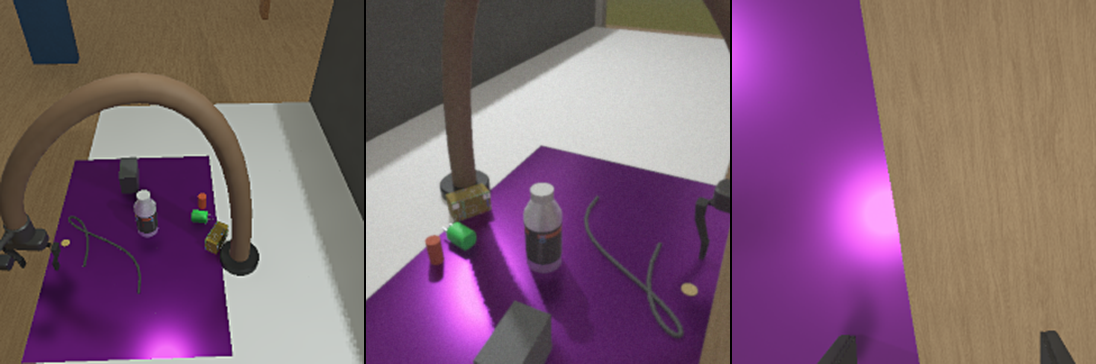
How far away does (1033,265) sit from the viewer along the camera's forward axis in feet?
2.591

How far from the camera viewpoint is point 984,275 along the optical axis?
810 mm

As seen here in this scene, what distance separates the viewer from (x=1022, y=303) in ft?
2.639

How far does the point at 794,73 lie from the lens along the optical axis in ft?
0.467

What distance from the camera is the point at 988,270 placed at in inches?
31.75

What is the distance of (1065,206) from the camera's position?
0.763 meters

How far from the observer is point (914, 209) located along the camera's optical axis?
2.671ft

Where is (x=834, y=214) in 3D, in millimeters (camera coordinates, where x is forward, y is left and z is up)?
(147, 29, -13)

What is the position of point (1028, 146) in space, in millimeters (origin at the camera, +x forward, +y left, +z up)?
(760, -249, 77)

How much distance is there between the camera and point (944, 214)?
0.806 m

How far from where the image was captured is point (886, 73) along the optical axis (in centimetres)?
78.7
